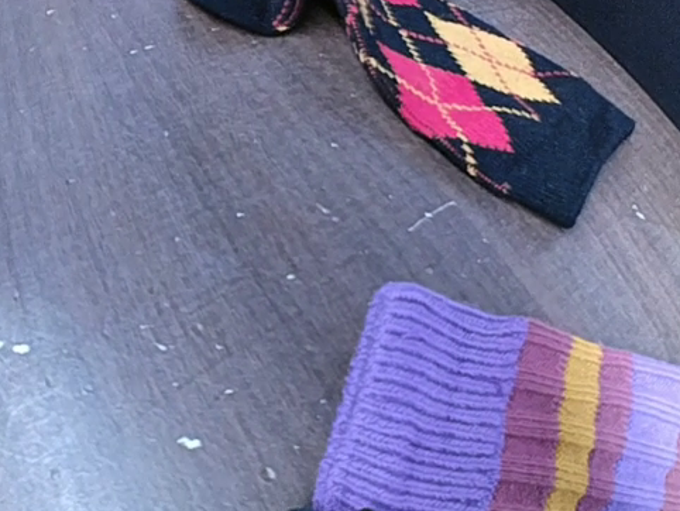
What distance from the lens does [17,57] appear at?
14.4 centimetres

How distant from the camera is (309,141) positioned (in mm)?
140

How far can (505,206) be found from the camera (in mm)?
140

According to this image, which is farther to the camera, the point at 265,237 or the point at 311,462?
the point at 265,237

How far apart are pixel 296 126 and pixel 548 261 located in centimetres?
8.6

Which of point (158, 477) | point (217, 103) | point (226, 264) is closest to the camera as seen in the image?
point (158, 477)

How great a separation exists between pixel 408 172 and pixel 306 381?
68 millimetres

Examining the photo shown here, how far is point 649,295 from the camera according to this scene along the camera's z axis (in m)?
0.14

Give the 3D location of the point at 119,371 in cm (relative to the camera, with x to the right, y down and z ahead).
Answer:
(-5.2, 2.7, 10.3)

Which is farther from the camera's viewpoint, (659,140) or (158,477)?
(659,140)

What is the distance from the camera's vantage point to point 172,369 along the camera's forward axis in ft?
0.35

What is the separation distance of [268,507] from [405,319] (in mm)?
53

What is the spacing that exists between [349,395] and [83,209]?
0.287 feet

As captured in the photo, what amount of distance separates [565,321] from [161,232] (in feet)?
0.38

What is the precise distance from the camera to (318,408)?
10.7cm

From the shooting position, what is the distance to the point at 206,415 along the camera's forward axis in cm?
10.2

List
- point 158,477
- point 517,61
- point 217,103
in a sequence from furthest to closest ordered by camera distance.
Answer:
point 517,61 → point 217,103 → point 158,477

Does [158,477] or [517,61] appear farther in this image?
[517,61]

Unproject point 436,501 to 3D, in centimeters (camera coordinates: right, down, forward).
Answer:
(2.2, 5.4, 9.5)

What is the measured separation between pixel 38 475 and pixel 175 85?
122 millimetres

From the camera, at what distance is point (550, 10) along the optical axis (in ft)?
0.66

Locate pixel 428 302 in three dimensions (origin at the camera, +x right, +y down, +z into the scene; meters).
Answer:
(0.021, 0.011, 0.112)

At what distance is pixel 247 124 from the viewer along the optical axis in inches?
5.53
